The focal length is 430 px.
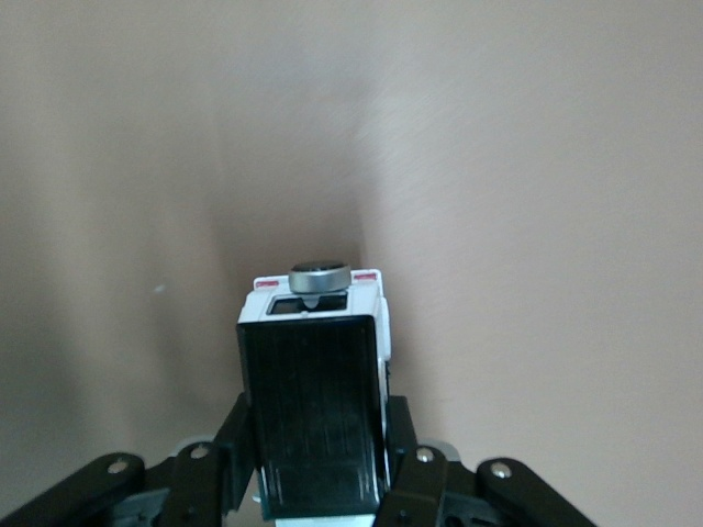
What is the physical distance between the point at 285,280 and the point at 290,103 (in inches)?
3.16

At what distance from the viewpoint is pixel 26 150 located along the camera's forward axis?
0.183 meters

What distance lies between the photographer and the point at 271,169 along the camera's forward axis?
0.190 metres

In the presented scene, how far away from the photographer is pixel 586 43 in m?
0.189

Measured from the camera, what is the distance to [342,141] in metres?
0.190

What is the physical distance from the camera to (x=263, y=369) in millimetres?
130

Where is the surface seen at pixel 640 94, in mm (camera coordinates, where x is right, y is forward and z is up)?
(132, 194, 79)

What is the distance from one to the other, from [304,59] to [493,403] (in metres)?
0.187

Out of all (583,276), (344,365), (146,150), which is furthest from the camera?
(583,276)

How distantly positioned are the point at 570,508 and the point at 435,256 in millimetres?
123

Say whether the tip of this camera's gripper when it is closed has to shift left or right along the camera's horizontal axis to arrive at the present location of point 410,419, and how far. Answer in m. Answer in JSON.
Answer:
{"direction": "right", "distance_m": 0.029}

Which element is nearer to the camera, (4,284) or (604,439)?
(4,284)

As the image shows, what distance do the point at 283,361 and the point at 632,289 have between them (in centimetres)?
18.0

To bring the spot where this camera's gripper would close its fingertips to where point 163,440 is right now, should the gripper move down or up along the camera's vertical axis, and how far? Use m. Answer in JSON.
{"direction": "down", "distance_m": 0.027}

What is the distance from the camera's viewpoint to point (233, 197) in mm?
192

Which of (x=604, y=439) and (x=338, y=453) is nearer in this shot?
(x=338, y=453)

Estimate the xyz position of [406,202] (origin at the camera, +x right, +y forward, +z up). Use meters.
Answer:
(0.024, 0.196, 0.029)

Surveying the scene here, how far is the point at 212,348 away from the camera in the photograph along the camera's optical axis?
0.665 feet

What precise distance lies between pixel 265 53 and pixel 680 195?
0.205 metres

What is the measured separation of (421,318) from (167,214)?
0.127 m

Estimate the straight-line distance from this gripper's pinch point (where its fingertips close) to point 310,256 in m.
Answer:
0.073

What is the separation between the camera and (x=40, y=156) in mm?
184

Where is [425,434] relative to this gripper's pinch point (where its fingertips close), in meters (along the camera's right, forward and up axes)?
(0.047, 0.053, -0.027)

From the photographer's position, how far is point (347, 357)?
0.420ft

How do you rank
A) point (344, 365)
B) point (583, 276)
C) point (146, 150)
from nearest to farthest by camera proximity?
point (344, 365), point (146, 150), point (583, 276)

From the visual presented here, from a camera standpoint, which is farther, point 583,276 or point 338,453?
point 583,276

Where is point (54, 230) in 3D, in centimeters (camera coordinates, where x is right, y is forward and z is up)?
(-13.5, 19.0, 1.6)
